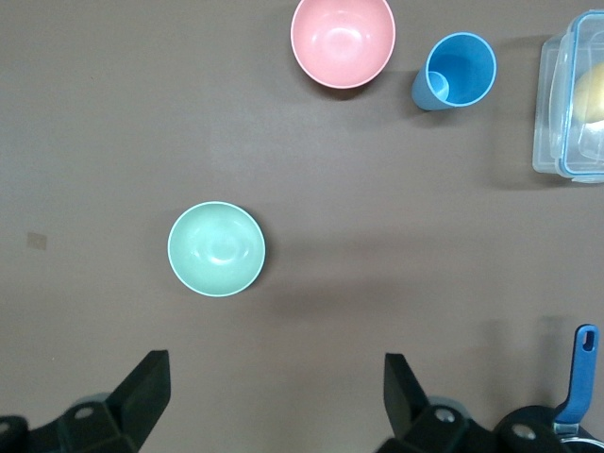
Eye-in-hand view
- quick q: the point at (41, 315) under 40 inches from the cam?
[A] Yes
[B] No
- [A]
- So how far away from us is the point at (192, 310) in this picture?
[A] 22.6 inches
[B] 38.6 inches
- [A]
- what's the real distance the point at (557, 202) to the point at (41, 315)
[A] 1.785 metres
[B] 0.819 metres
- [B]
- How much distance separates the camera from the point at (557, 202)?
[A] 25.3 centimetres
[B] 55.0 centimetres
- [B]
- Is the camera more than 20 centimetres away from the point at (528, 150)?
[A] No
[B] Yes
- [B]
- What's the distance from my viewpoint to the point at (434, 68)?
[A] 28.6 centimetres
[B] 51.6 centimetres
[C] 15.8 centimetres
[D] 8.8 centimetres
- [B]
